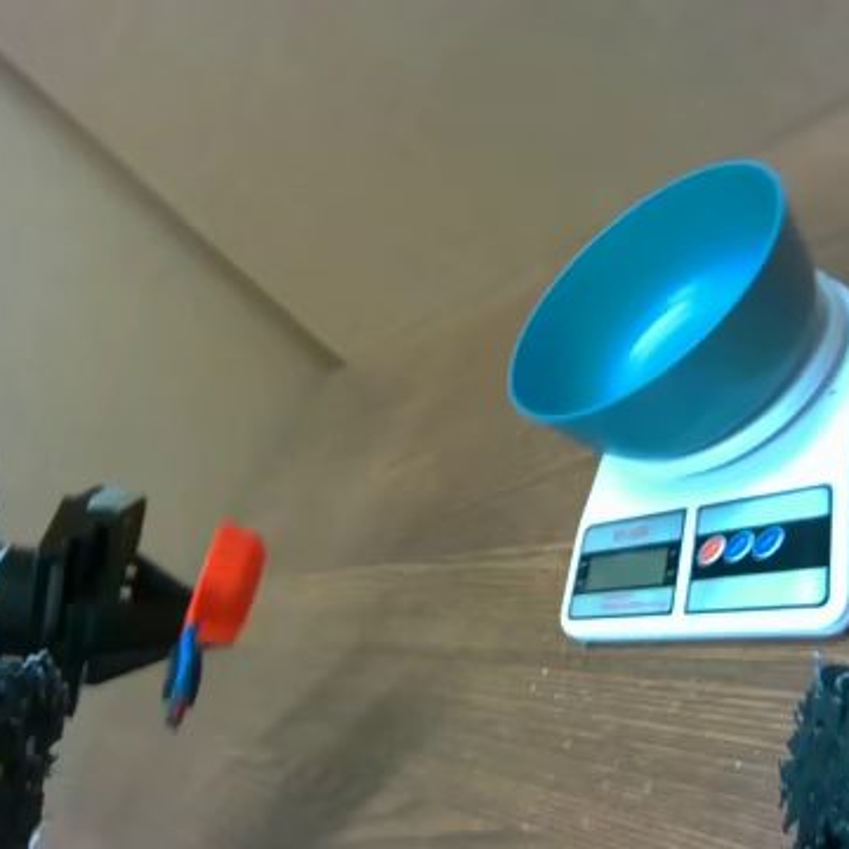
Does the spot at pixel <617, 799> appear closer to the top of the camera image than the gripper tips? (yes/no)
No.
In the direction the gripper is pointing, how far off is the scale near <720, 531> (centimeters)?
23.1 cm forward.
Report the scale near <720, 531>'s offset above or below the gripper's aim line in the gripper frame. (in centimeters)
It's 12.3 cm down in the gripper's frame.
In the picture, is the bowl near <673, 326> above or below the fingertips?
The bowl near <673, 326> appears above the fingertips in the picture.
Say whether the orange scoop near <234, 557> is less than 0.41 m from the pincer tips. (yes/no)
Yes.
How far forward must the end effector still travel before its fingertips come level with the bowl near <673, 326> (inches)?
Estimated 14.2 in.
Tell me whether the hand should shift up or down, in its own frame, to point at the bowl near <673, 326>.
Shift down.
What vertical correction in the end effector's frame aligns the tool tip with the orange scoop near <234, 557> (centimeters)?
It's 16.1 cm down.
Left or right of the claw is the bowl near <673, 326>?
Right, that's it.
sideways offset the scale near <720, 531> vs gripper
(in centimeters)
About 13.1 cm to the right, I think.
